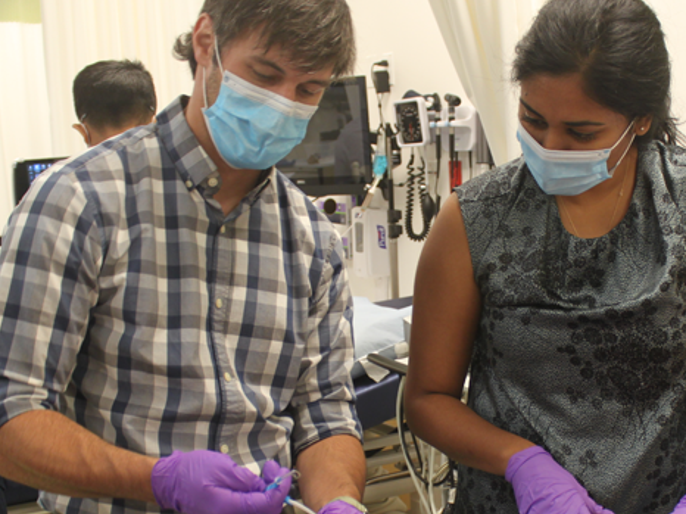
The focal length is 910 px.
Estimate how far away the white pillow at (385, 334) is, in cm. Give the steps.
Endpoints: (376, 304), (376, 381)
Physical span ≈ 22.2 cm
Span in pixels = 381 - 304 = 77 px
Distance = focal length × physical span / span in pixels = 910 × 22.2 / 77 = 262.4 cm
